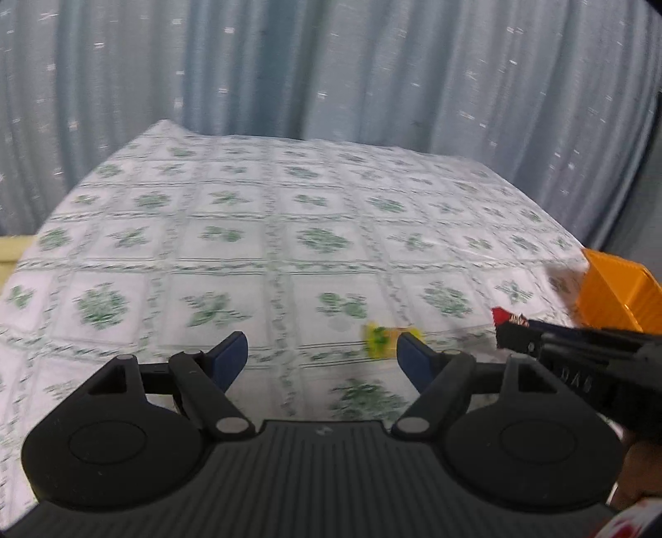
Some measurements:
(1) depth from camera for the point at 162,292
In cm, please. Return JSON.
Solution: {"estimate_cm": 22.6}
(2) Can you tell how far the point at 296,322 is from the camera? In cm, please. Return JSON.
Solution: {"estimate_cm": 22.8}
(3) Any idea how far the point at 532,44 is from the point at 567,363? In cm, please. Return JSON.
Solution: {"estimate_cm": 92.6}
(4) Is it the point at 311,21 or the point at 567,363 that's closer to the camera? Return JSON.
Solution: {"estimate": "point at 567,363"}
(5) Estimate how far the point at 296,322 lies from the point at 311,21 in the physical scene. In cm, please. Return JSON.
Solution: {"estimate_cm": 58.8}
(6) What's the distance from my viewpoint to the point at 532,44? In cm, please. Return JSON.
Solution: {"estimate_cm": 55.5}
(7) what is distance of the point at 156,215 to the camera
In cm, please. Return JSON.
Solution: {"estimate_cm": 30.4}
